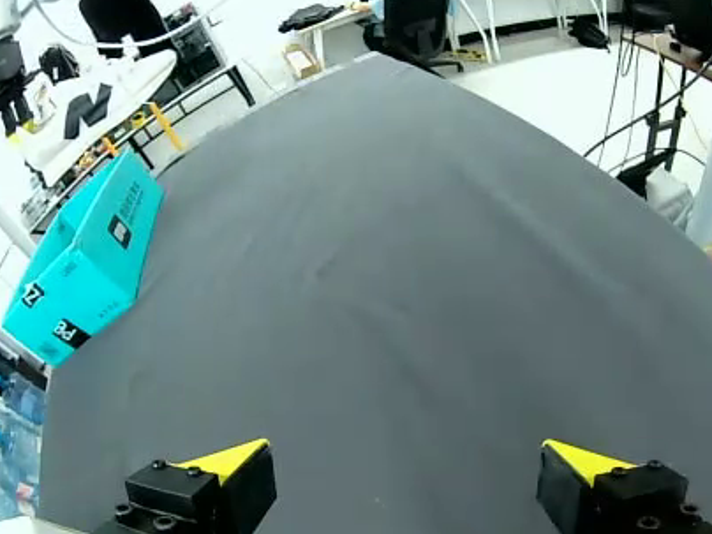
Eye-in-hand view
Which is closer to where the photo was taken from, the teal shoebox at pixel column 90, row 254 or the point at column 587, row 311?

point at column 587, row 311

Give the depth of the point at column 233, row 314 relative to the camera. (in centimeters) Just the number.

42.7

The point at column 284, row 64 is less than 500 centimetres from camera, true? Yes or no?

Yes.

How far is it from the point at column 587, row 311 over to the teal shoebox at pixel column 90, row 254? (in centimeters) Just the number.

65.5

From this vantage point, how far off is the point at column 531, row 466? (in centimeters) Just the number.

21.1

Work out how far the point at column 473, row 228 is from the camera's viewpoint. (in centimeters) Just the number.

38.1

